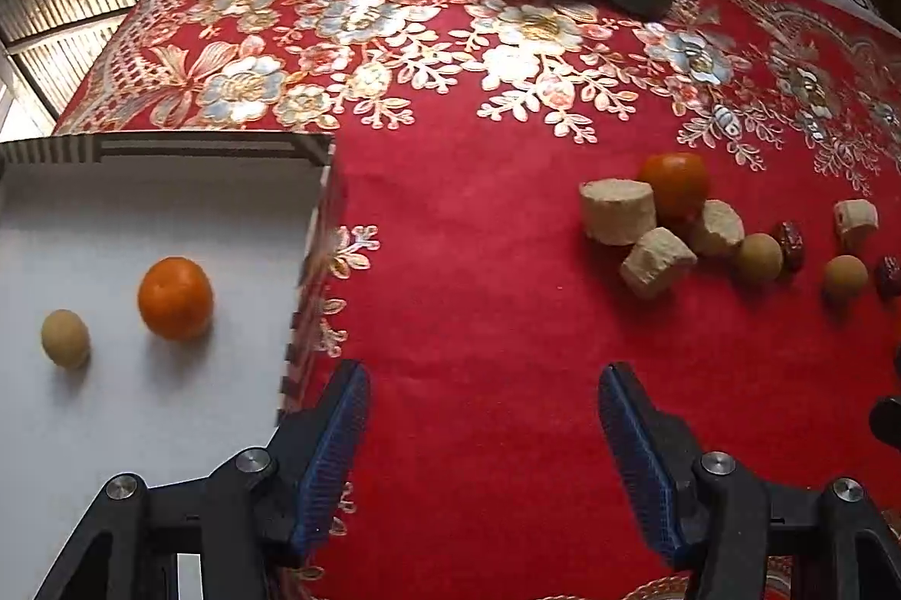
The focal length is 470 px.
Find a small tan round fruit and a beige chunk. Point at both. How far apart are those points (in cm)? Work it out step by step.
Small tan round fruit: at (758, 257), depth ≈ 18.9 cm
Beige chunk: at (618, 209), depth ≈ 17.9 cm
Offset in the image plane ≈ 7.5 cm
Depth offset = 18.9 - 17.9 = 1.0 cm
Distance = √(offset in the image plane² + depth offset²) = √(7.5² + 1.0²) = 7.6 cm
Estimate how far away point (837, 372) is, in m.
0.187
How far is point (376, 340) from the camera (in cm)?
17.4
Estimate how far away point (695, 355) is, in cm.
18.5
